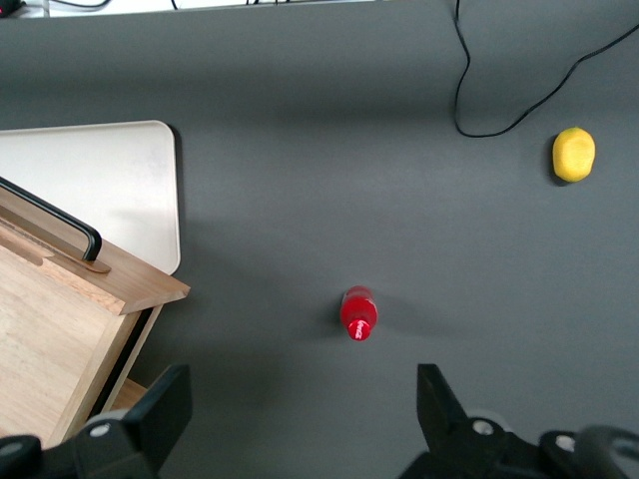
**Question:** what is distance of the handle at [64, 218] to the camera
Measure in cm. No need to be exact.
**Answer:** It's 40 centimeters away.

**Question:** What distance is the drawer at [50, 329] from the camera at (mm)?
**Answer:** Estimated at 464 millimeters.

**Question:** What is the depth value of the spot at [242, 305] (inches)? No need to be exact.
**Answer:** 26 inches.

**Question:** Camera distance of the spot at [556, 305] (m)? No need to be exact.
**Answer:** Roughly 0.63 meters from the viewpoint.

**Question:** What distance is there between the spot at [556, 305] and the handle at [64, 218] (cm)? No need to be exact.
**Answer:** I'd say 71 centimeters.

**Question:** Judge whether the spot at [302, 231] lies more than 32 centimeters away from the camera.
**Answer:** yes

